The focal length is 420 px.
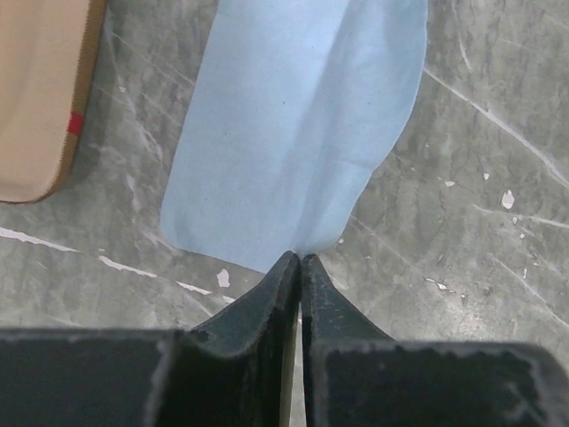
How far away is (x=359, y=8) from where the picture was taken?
0.19 m

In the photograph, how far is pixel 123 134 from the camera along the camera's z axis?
21.0 centimetres

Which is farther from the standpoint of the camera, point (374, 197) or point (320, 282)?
point (374, 197)

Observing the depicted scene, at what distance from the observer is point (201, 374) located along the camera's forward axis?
0.125ft

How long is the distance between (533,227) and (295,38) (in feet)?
0.48

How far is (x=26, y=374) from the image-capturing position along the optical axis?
0.111ft

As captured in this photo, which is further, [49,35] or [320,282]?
[49,35]

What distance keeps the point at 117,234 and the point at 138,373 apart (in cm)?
19.2

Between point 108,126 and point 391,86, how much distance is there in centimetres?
13.8

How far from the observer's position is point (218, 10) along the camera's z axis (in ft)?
0.66

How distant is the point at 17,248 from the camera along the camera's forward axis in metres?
0.22

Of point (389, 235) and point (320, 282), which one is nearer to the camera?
point (320, 282)

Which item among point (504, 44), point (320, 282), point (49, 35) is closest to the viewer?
point (320, 282)

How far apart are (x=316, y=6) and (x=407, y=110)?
6.6 cm

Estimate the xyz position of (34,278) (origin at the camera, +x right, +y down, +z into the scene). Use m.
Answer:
(-0.126, 0.033, 0.218)

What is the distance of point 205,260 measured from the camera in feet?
0.68

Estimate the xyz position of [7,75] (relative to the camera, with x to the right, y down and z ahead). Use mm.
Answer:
(-136, -68, 213)

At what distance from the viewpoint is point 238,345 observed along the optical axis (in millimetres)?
72

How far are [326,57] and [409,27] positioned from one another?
41 millimetres

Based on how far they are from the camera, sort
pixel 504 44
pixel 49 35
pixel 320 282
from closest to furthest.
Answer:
pixel 320 282
pixel 504 44
pixel 49 35

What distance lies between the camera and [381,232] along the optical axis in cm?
19.7

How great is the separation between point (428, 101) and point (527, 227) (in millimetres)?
77

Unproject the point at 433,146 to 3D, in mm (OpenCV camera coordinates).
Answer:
(71, -32, 192)
